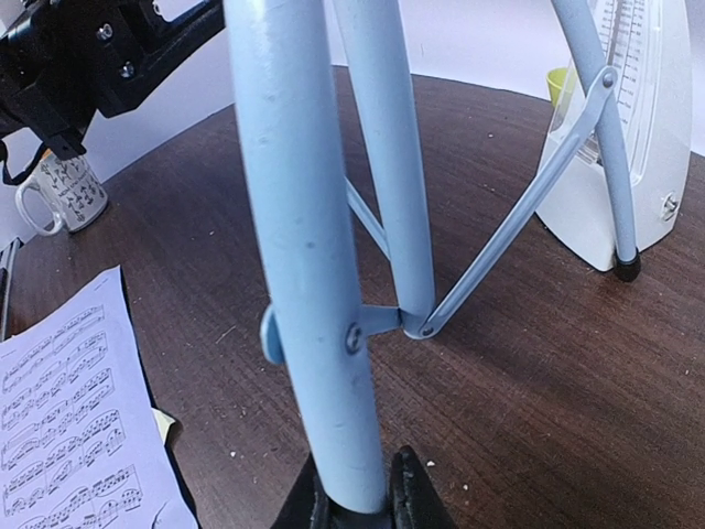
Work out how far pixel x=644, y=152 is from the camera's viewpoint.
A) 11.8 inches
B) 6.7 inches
B) 6.7 inches
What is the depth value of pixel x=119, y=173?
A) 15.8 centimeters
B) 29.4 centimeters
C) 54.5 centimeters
C) 54.5 centimeters
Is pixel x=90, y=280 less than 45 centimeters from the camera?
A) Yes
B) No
A) Yes
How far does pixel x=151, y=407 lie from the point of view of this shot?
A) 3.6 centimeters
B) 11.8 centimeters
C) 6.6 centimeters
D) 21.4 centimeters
D) 21.4 centimeters
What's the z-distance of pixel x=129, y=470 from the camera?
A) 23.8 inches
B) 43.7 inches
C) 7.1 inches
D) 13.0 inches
C) 7.1 inches
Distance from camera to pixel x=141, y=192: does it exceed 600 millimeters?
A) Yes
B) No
B) No
